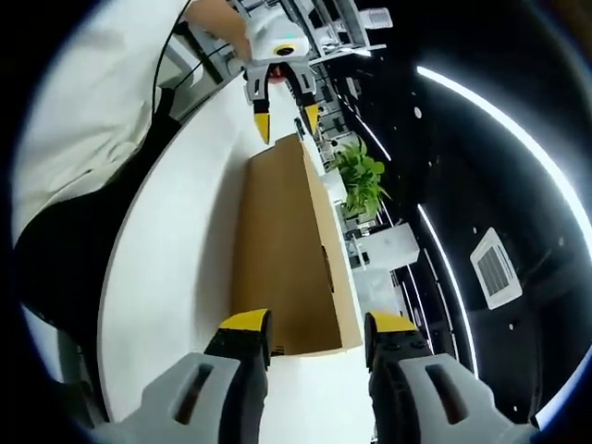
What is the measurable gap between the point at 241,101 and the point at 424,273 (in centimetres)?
621.6

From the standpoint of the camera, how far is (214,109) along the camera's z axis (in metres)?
0.230

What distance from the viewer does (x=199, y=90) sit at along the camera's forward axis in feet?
3.572

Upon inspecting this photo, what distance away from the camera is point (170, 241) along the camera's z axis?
123 mm

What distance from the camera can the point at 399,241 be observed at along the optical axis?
5.099 metres

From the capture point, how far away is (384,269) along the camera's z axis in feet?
4.107

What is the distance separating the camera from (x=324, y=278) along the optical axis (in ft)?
0.468

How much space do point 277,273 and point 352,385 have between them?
52.4 centimetres

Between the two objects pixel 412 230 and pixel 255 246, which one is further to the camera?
pixel 412 230

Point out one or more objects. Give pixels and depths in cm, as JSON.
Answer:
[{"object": "green plant", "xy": [361, 180], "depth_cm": 83.4}, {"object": "table", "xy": [176, 259], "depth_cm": 12.3}]

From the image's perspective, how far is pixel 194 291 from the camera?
0.426ft

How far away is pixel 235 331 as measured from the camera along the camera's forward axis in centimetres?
7.9

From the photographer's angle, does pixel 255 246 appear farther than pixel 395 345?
Yes

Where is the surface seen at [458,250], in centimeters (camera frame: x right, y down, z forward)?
(276.6, 46.6, 285.3)

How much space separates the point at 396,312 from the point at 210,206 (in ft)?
4.035

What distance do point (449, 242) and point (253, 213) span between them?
4.095 m

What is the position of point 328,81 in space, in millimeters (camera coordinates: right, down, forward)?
(561, -4418, 4776)

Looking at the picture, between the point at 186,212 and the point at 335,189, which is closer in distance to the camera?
the point at 186,212
